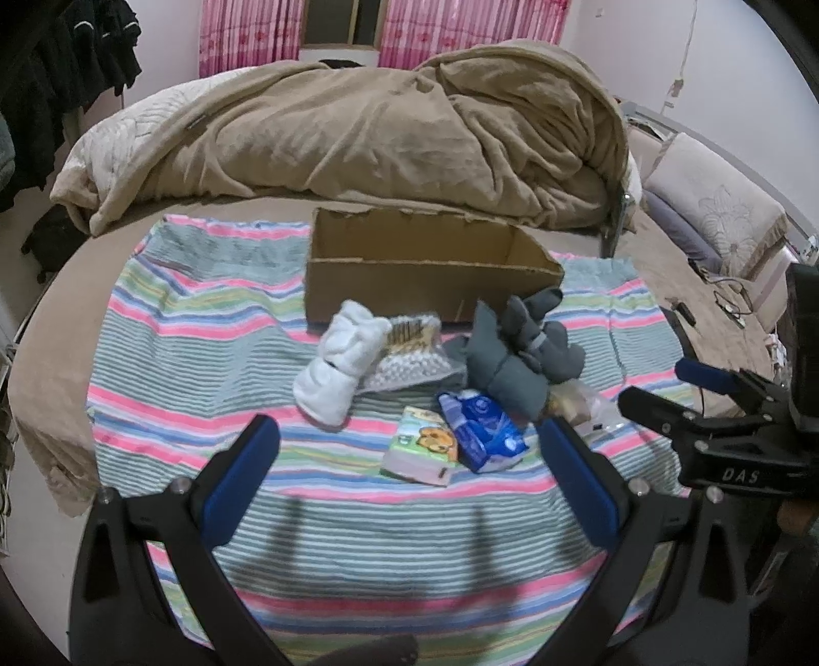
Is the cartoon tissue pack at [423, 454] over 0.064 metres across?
No.
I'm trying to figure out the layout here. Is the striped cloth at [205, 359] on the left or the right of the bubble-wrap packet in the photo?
left
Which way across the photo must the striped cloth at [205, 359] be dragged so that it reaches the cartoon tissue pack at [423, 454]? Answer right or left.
right
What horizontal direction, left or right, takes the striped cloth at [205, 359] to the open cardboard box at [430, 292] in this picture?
right
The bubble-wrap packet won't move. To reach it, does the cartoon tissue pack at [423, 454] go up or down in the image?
up
